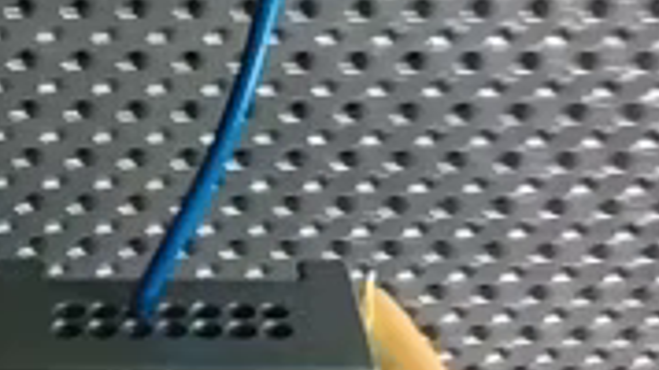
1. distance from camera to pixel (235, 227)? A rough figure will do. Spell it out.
four hundred thirty-three millimetres
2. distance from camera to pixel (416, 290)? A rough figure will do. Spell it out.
four hundred fifty-eight millimetres
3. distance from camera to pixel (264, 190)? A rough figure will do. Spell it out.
four hundred twenty-eight millimetres
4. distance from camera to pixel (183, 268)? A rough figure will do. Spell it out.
four hundred forty-one millimetres
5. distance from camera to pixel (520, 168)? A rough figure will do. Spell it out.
four hundred thirty-five millimetres
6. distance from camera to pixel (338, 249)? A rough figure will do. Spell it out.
four hundred fifty millimetres
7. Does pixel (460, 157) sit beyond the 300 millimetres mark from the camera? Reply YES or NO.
YES
